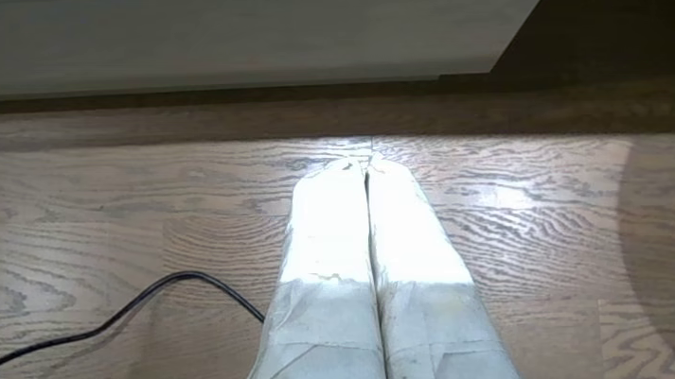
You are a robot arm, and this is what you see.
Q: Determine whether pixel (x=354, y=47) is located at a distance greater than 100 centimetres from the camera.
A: no
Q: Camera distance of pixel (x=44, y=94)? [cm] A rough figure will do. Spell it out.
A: eighty-seven centimetres
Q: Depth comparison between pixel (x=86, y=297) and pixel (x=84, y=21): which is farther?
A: pixel (x=86, y=297)
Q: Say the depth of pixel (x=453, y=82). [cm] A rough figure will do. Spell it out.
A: ninety centimetres
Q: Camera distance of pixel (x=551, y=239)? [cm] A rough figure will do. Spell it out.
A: eighty-five centimetres
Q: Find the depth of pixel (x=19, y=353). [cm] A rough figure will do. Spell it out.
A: eighty-one centimetres
